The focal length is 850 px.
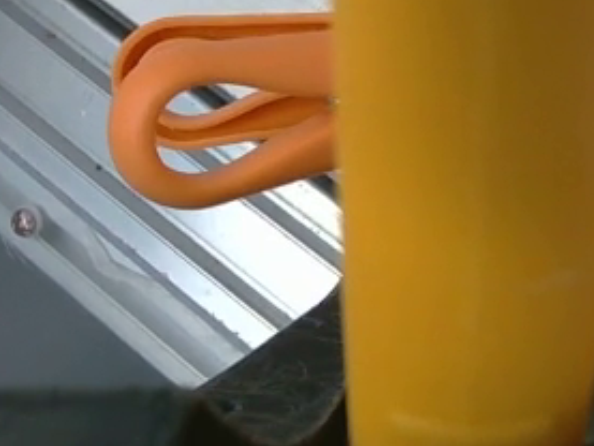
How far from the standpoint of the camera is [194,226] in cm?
29.3

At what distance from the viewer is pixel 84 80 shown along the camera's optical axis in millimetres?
307

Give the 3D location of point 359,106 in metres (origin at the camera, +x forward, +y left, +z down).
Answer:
(0.046, -0.003, -0.006)

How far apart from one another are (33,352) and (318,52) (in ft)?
0.839

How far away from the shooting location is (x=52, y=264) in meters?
0.323

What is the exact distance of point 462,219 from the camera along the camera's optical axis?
46 mm

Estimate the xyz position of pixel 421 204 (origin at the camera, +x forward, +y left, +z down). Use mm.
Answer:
(46, -7, -1)

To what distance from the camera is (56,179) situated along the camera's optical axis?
0.318m

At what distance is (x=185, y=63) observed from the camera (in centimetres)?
10.7

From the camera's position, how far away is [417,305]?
50 millimetres

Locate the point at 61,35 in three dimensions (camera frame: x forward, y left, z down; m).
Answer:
(0.310, 0.082, -0.067)

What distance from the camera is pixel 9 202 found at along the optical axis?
329 mm

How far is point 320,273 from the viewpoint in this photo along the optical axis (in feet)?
0.894

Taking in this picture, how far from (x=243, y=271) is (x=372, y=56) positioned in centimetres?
24.4
